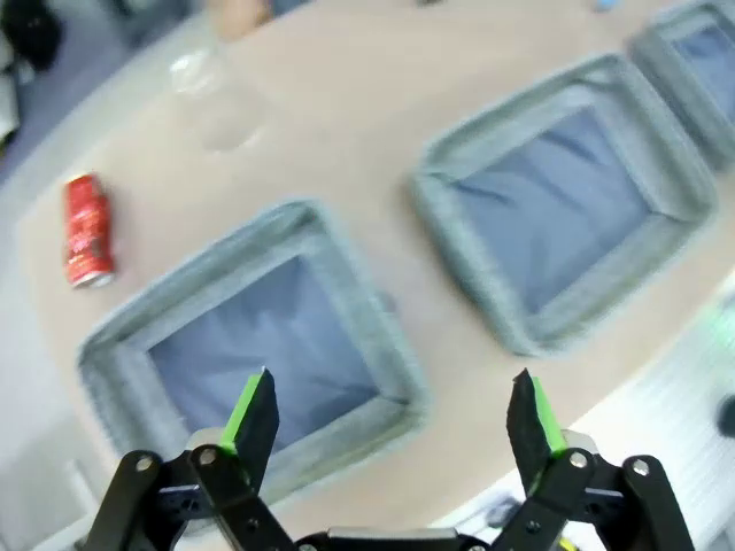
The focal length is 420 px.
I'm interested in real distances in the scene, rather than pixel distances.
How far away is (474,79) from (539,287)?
0.800 ft

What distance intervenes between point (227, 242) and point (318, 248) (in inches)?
3.76

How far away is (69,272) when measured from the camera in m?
0.376

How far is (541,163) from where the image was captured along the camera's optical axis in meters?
0.416

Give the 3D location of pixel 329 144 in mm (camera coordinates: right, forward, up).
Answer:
(-47, 429, 146)

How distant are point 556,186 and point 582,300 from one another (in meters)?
0.124

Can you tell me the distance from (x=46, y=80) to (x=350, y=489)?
2.184m

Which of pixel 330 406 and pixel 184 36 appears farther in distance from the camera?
pixel 184 36

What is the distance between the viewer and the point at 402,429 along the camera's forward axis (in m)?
0.334

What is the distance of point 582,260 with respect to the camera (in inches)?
16.03

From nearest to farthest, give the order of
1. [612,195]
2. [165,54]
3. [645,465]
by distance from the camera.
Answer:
[645,465], [612,195], [165,54]

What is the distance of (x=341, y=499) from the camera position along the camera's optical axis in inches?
15.41

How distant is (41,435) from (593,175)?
6.559 feet

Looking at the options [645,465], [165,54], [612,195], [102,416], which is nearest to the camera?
[645,465]

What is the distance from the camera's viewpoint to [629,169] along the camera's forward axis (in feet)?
1.350

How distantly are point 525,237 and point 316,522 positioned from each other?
0.371m

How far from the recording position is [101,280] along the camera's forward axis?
40.3 cm

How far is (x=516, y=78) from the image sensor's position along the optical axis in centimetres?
43.0

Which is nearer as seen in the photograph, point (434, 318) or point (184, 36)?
point (434, 318)

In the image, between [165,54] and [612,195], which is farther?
[165,54]

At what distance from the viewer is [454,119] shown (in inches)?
16.83

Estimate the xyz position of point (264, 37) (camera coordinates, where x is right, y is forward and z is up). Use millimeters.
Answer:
(-134, 446, 302)

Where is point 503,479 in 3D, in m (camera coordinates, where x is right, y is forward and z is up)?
(0.137, 0.391, -0.208)
